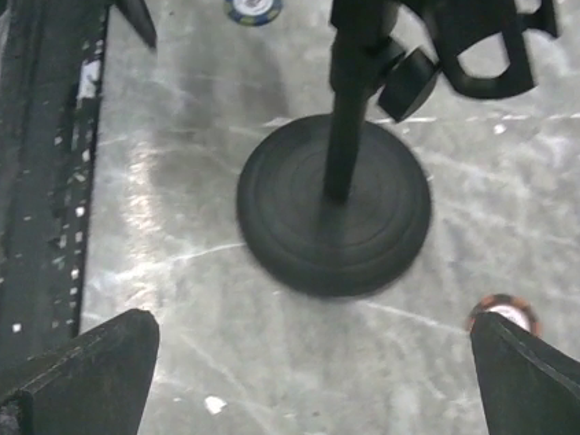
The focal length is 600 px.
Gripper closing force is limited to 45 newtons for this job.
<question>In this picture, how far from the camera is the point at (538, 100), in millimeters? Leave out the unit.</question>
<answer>390</answer>
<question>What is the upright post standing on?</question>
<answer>The upright post is standing on a round base.</answer>
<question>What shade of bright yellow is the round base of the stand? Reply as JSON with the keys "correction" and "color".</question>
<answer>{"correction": "The round base is not yellow.", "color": "black"}</answer>
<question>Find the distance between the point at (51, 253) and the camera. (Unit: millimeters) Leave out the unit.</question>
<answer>347</answer>
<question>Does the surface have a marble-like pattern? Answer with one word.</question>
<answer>Yes</answer>
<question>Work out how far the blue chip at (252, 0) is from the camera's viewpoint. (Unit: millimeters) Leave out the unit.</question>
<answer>426</answer>
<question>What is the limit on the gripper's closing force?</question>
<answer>The gripper's closing force is limited to 45 newtons.</answer>
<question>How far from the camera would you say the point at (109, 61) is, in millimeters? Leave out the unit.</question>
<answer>408</answer>
